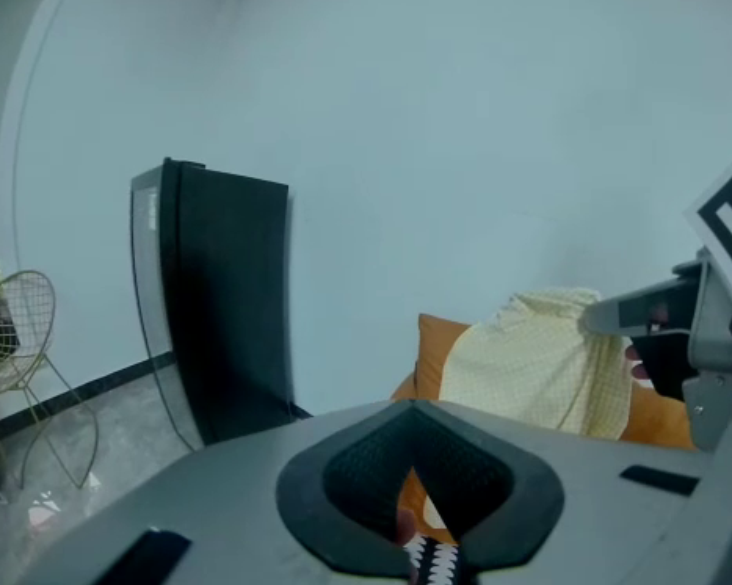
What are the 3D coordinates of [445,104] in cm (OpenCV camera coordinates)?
(18.1, -46.8, 46.6)

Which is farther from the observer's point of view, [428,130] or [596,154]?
[428,130]

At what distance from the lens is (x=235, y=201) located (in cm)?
59.4

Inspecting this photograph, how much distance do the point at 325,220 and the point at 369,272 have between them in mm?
221

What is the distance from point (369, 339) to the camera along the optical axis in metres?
0.73

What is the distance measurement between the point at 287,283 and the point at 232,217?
33.2 centimetres

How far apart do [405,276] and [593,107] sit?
2.065ft

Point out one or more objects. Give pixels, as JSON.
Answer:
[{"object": "garment", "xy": [536, 358]}]

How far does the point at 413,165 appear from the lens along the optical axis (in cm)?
54.7

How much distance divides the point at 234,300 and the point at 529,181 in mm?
826

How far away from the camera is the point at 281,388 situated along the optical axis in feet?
3.05

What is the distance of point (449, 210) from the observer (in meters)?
0.53

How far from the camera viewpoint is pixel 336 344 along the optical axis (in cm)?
81.1

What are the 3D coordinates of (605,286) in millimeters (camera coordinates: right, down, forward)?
(522, -11, 362)

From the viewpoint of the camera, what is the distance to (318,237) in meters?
0.75

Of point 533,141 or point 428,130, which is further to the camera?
point 428,130

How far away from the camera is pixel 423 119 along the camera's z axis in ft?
1.65

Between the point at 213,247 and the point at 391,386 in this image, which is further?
the point at 391,386
